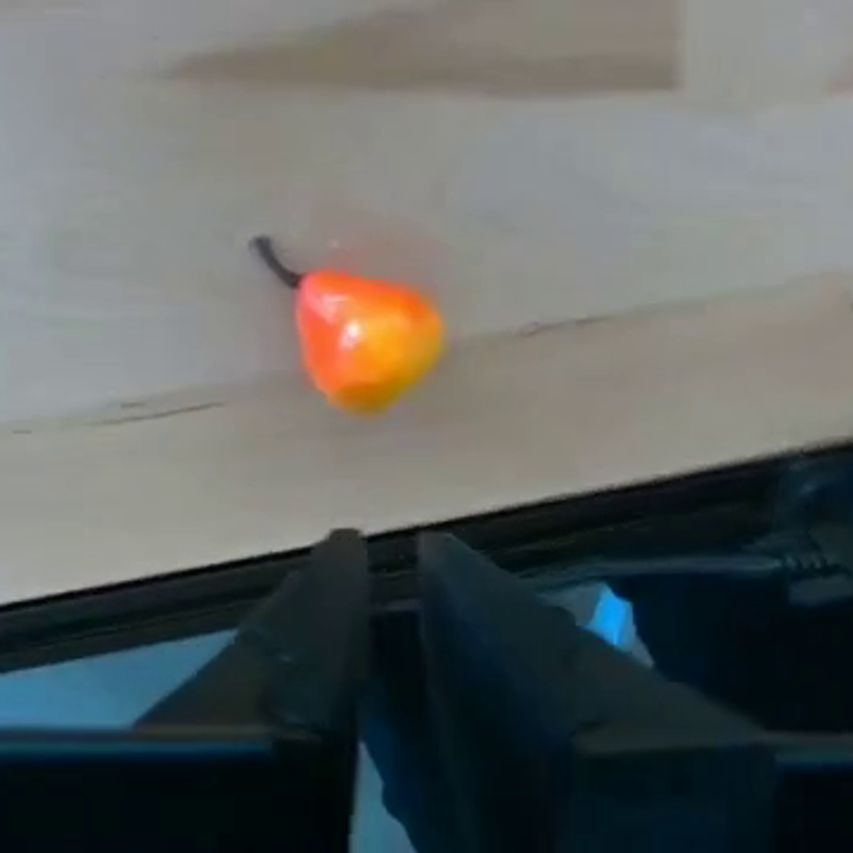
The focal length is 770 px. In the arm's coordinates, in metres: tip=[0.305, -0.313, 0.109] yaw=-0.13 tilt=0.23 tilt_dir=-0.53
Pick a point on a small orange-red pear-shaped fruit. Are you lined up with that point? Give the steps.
Small orange-red pear-shaped fruit: pixel (366, 318)
Spot straight below the gripper: (267, 336)
Gap right in the picture ≈ 0.021 m
Gap up in the picture ≈ 0.011 m
Picture right, in the arm's axes = (cos(yaw), sin(yaw)) = (cos(-0.13), sin(-0.13)) = (0.992, -0.130)
Picture up, in the arm's axes = (-sin(yaw), cos(yaw)) = (0.130, 0.992)
Move = gap right * picture right + gap up * picture up = 0.021 * (0.992, -0.130) + 0.011 * (0.130, 0.992) = (0.022, 0.008) m
New position = tip + move = (0.305, -0.313) + (0.022, 0.008) = (0.327, -0.305) m
Length of the move = sqrt(0.022^2 + 0.008^2) = 0.023 m
Lined up (within 0.02 m)? 0.023 >= 0.02, so no
